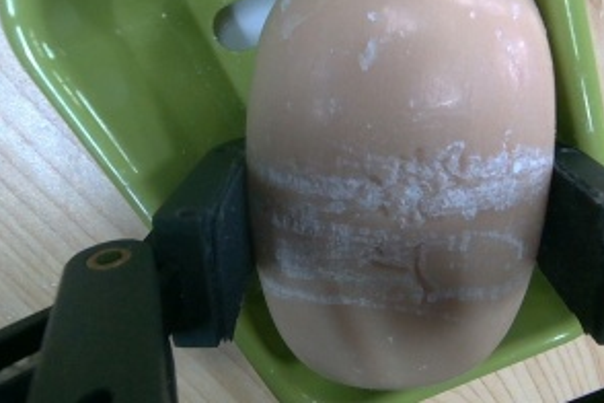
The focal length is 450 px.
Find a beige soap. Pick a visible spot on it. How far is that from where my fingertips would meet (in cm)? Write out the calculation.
Where the fingertips would meet: at (402, 182), depth ~ 11.2 cm
Beige soap: at (401, 110), depth ~ 6.8 cm
Forward = object depth - fingertip depth = 6.8 - 11.2 = -4.4 cm
Right of the fingertips ~ -0.4 cm
Down from the fingertips ~ -1.3 cm
Straight-line distance = sqrt(forward**2 + right**2 + down**2) = sqrt((-4.4)**2 + (-0.4)**2 + (-1.3)**2) = 4.6 cm
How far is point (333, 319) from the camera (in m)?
0.082
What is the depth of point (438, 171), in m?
0.071
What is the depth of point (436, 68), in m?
0.067
